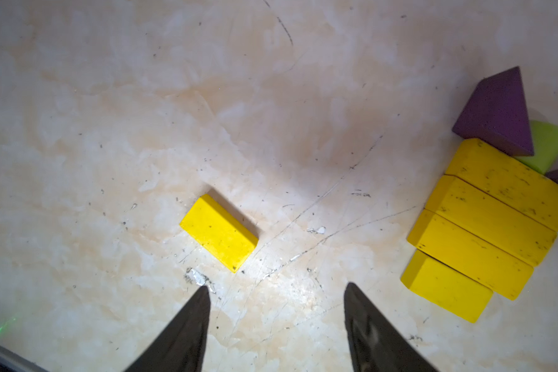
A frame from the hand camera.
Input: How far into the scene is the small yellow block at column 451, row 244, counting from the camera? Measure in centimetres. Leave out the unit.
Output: 17.1
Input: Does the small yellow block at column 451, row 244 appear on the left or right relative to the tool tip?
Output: right
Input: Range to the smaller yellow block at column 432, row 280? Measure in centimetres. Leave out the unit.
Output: 17.4
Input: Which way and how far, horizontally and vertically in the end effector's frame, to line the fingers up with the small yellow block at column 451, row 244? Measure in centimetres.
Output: right 14.4, down 3.1
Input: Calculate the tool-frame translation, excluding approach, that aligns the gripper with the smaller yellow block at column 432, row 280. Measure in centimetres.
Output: right 13.1, down 5.7
